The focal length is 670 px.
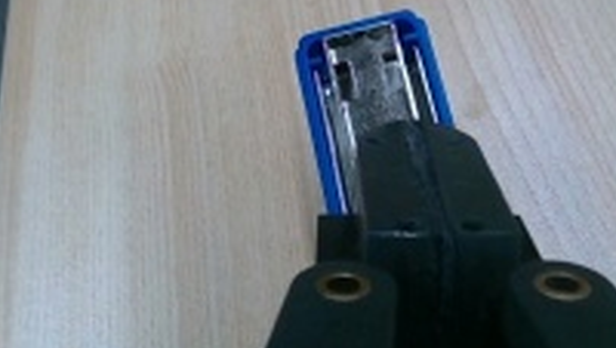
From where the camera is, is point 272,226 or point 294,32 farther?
point 294,32

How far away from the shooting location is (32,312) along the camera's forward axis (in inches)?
6.81

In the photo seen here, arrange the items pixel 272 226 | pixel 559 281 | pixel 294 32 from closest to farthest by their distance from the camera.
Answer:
pixel 559 281 < pixel 272 226 < pixel 294 32

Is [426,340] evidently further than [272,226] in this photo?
No

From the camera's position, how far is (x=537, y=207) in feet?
0.510

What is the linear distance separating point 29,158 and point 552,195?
142 millimetres

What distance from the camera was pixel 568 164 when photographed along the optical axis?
158mm

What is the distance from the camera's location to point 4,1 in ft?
3.729

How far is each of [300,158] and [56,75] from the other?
0.084m

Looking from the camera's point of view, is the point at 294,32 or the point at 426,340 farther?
the point at 294,32

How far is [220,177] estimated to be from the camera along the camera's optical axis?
0.178 meters

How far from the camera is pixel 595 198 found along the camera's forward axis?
0.502ft

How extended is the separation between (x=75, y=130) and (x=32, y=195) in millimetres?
21

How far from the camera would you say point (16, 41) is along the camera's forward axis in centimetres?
21.6

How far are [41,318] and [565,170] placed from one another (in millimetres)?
133

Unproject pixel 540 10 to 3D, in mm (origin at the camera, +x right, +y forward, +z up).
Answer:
(64, 178, 45)

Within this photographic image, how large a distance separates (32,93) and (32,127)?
1.2 centimetres

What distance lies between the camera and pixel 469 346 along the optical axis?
8.1 cm

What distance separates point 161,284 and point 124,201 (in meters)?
0.027

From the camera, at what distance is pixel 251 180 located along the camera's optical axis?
17.5 cm

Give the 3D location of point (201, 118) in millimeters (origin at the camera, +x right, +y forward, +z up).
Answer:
(-29, 187, 16)

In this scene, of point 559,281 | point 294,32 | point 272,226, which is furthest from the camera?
point 294,32

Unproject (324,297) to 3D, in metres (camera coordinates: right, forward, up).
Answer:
(0.002, 0.071, -0.013)
